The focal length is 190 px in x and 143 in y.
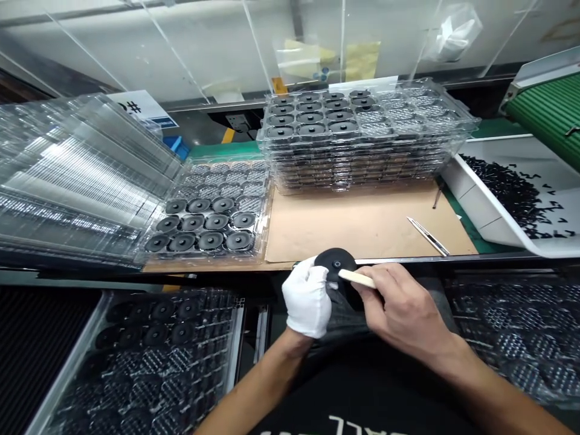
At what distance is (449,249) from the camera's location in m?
0.420

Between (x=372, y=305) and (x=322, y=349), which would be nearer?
(x=372, y=305)

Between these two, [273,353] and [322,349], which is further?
[322,349]

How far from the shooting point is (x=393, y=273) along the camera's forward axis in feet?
0.732

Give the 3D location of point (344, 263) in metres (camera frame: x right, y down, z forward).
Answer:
(0.083, 0.091, 0.284)

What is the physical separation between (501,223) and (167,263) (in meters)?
0.797

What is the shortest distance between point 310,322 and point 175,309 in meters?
0.527

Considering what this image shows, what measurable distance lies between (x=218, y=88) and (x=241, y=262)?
0.697 m

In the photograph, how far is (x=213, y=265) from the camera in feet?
1.742

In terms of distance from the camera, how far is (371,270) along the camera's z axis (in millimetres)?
236

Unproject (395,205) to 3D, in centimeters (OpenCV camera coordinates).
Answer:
(30.4, -4.6, 52.4)

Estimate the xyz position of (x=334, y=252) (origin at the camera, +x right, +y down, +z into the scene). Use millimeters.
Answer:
(68, 70, 287)

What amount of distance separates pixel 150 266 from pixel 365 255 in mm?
564

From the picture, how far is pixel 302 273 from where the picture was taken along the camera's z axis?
28.1 centimetres

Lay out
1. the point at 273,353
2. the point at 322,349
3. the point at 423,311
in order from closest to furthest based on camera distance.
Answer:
the point at 423,311 → the point at 273,353 → the point at 322,349

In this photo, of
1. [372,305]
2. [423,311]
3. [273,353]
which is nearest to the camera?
[423,311]

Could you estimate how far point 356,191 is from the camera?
22.99 inches

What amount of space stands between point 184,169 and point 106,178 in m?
0.241

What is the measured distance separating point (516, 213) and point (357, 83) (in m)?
0.645

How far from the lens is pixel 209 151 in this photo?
2.922 ft

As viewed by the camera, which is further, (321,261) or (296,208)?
(296,208)

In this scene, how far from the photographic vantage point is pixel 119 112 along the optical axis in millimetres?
542

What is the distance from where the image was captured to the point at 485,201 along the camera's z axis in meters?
0.382
